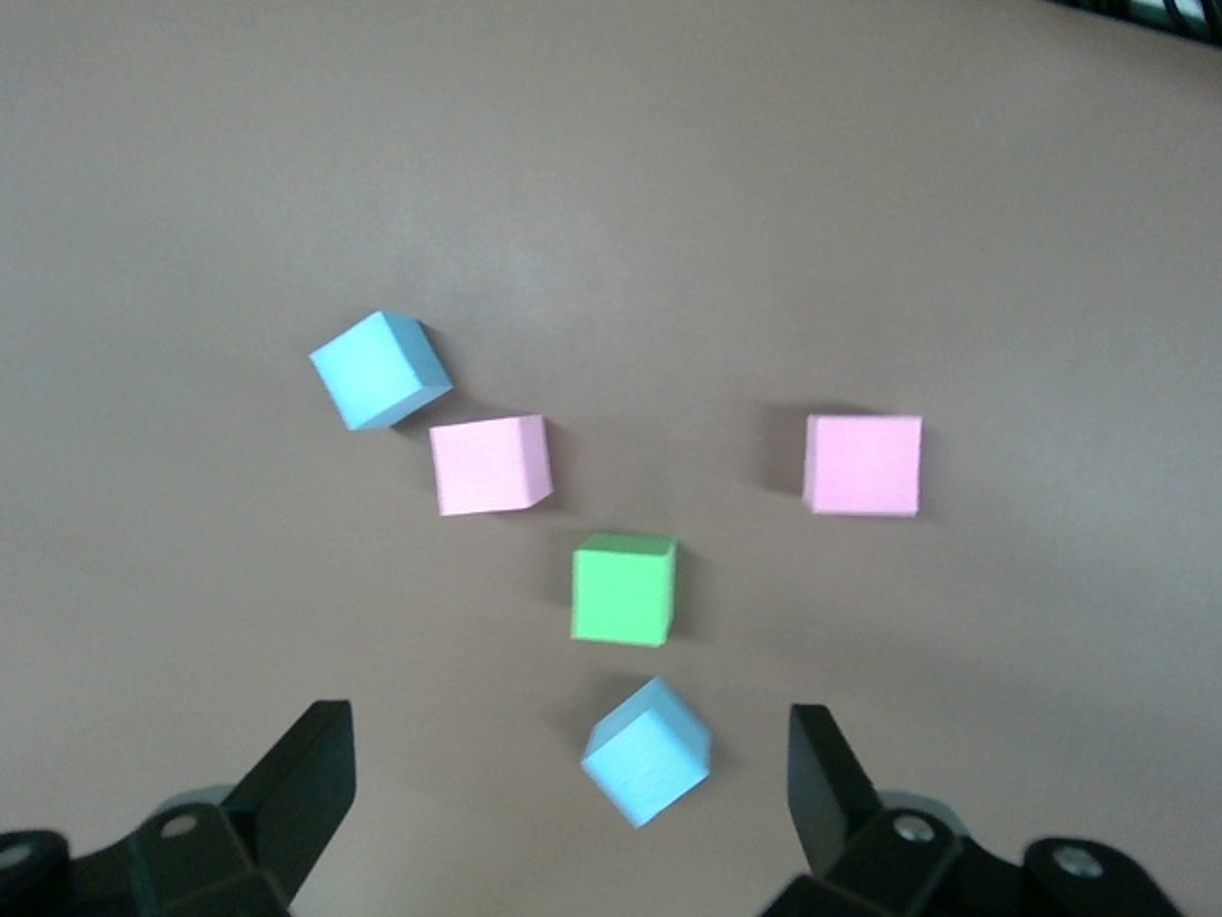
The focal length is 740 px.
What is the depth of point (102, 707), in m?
0.630
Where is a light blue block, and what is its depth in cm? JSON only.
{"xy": [379, 371], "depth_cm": 49.8}
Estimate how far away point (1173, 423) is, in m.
0.483
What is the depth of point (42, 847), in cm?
9.8
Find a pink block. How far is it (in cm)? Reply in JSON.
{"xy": [493, 469], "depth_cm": 49.1}
